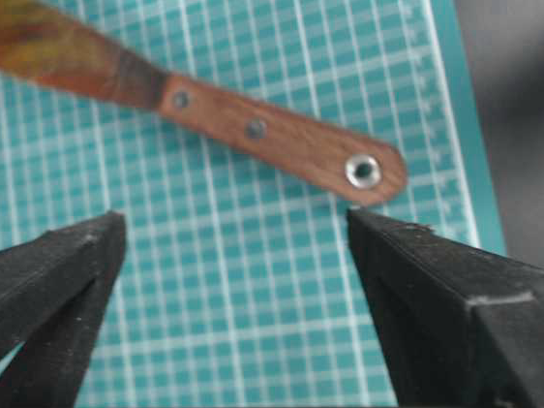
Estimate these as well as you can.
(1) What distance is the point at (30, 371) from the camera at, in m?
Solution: Maybe 0.122 metres.
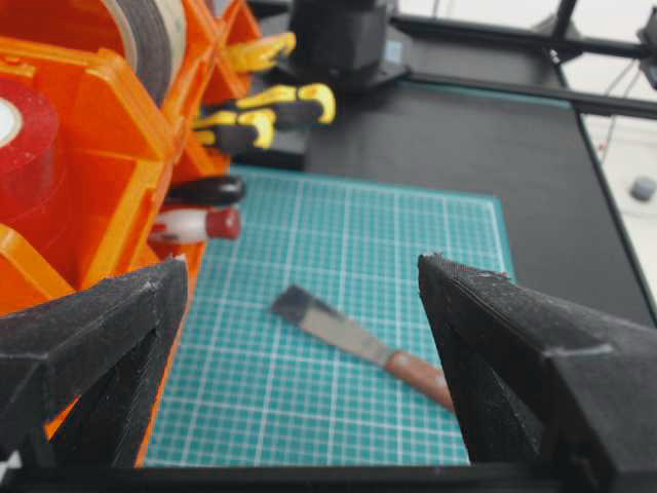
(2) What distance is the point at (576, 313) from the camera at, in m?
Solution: Maybe 0.101 metres.
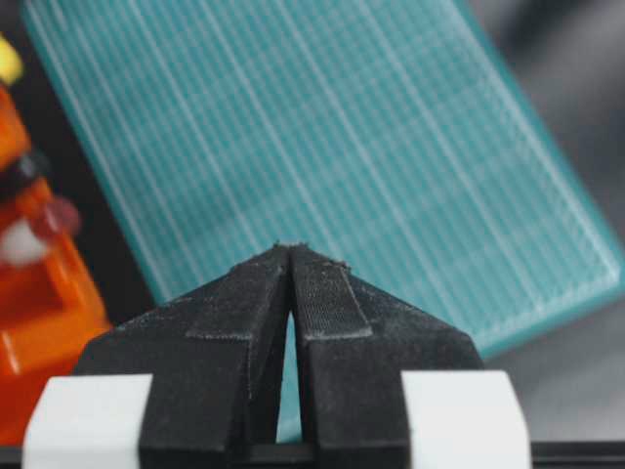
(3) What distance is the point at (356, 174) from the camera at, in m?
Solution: Maybe 0.428 metres.
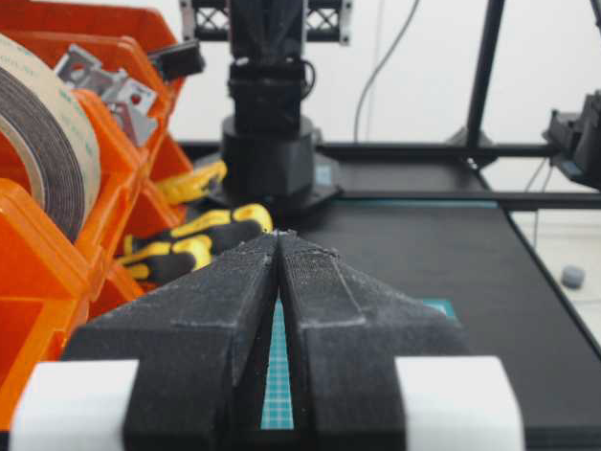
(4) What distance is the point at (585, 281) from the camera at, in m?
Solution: Maybe 2.585 metres.
